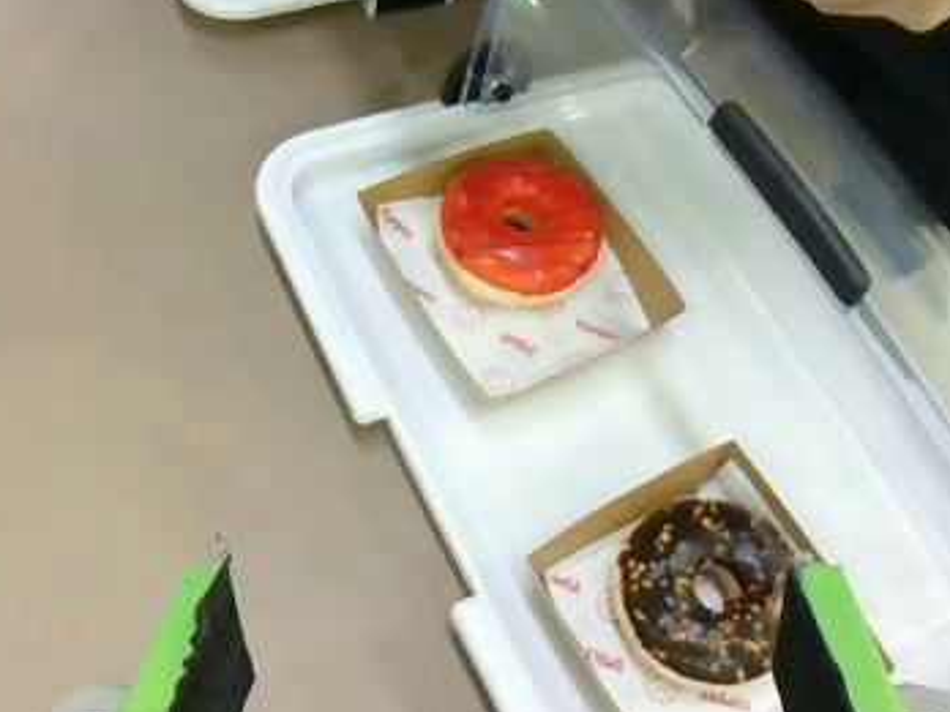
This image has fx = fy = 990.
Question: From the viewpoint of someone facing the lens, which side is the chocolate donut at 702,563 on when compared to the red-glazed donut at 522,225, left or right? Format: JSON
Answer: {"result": "left"}

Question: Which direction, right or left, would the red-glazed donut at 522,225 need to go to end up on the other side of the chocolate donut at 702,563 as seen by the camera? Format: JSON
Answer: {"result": "right"}

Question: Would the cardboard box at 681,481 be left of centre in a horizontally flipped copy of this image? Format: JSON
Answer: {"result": "yes"}

